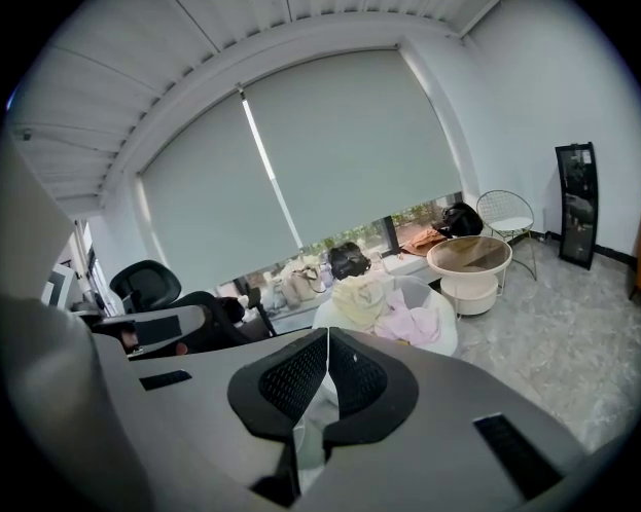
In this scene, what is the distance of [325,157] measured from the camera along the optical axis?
1.179m

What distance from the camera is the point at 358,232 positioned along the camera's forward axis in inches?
64.99

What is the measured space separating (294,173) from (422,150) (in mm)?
1184

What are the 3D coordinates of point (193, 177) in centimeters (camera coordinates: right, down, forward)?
(-130.2, -79.7, 125.7)

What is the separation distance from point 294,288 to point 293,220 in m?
0.585

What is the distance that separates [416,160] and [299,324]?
6.134 feet

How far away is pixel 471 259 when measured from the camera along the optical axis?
1.136 meters

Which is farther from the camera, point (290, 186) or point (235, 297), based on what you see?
point (235, 297)

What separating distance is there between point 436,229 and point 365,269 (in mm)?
780

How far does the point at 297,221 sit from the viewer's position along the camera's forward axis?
1336mm

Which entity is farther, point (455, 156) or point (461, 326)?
point (455, 156)

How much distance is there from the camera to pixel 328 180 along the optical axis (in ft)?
4.034

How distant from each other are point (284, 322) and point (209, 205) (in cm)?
136.5

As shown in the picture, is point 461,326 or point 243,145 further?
point 243,145

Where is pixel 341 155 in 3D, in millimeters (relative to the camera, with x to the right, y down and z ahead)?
(165, -845, 1166)

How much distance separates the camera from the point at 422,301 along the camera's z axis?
0.845 meters

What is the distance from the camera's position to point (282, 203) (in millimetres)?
1303

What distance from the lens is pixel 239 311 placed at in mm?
1403

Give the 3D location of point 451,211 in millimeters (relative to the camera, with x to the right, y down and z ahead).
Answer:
(1190, -414, 1126)

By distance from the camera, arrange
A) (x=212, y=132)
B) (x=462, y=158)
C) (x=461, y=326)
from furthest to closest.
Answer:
(x=212, y=132), (x=462, y=158), (x=461, y=326)

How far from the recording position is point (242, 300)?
1.398 metres

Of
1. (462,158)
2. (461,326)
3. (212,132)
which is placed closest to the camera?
(461,326)

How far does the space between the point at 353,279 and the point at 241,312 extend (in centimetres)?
113.0
